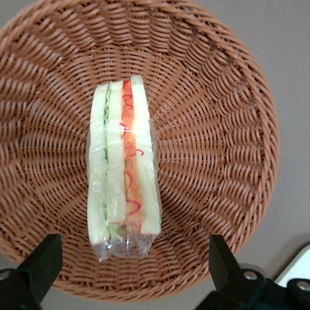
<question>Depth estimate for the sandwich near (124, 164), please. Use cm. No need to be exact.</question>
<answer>18 cm</answer>
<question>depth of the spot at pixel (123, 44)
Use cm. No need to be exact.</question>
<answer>25 cm</answer>
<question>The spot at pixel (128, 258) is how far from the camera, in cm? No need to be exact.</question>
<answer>27 cm</answer>
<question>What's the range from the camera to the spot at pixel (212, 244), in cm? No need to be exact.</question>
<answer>13 cm</answer>
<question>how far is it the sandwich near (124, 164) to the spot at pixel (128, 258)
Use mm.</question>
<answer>144 mm</answer>
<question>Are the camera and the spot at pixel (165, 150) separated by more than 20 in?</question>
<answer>no</answer>
